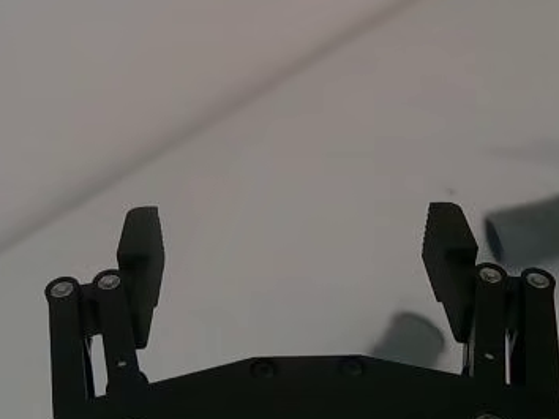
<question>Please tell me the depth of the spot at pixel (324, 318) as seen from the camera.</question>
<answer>The spot at pixel (324, 318) appears at a camera distance of 288 millimeters.</answer>
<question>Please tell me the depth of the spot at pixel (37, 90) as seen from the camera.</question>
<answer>The spot at pixel (37, 90) appears at a camera distance of 339 millimeters.</answer>
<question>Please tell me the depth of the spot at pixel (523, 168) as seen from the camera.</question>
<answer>The spot at pixel (523, 168) appears at a camera distance of 357 millimeters.</answer>
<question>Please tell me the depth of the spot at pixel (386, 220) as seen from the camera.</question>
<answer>The spot at pixel (386, 220) appears at a camera distance of 334 millimeters.</answer>
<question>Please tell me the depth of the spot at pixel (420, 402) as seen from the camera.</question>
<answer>The spot at pixel (420, 402) appears at a camera distance of 105 millimeters.</answer>
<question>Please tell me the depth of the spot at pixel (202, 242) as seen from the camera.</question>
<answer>The spot at pixel (202, 242) appears at a camera distance of 326 millimeters.</answer>
